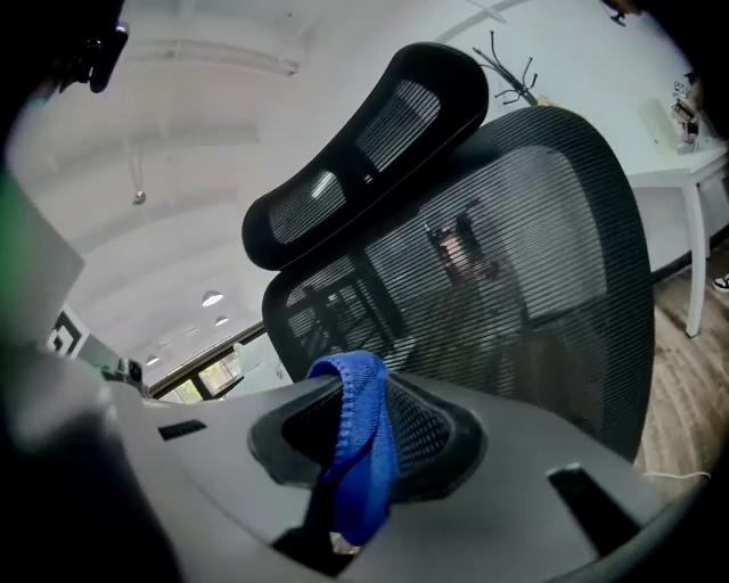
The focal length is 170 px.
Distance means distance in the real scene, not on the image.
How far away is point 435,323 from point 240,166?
3.763m

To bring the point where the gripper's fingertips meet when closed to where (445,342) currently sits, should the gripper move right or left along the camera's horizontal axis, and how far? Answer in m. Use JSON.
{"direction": "right", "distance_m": 0.090}

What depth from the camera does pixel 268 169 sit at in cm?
197.1

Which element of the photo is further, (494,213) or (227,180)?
(227,180)

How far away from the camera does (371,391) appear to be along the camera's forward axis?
9.6 cm

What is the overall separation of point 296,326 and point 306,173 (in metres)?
0.246

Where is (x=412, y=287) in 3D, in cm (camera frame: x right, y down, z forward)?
(4.9, -0.2, 18.7)

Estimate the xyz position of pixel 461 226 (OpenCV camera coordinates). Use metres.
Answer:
(0.094, -0.064, 0.155)

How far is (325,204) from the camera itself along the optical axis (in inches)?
8.24

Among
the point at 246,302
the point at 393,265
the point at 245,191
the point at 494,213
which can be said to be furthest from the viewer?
the point at 246,302

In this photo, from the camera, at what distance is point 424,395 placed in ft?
0.236

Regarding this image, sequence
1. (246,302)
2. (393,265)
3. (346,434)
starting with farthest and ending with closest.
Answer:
1. (246,302)
2. (393,265)
3. (346,434)

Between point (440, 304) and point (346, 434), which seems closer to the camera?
point (346, 434)

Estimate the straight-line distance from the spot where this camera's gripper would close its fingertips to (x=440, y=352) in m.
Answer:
0.111

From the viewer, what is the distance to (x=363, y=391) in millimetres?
92

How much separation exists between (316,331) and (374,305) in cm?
11.6

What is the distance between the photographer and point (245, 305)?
4976mm

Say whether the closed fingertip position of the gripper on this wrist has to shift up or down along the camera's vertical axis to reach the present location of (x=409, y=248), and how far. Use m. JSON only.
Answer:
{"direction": "up", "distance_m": 0.098}

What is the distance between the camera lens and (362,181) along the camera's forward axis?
0.593ft

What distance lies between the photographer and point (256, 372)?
0.423 metres

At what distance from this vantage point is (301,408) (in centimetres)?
6.1

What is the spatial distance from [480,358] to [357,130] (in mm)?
300

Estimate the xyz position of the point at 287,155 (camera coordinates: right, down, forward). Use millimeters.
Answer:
(-977, -1625, 1664)

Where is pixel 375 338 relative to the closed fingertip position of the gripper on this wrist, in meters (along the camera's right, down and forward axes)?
(0.016, 0.010, 0.110)

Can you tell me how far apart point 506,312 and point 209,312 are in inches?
262.69

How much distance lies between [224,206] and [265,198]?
13.356 ft
